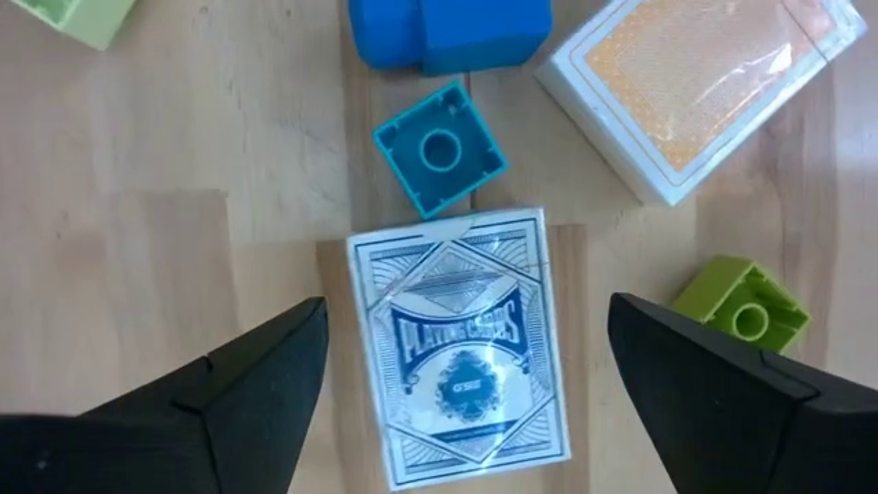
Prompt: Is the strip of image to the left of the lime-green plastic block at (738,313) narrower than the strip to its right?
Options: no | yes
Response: no

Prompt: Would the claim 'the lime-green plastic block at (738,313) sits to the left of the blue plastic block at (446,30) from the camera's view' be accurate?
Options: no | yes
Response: no

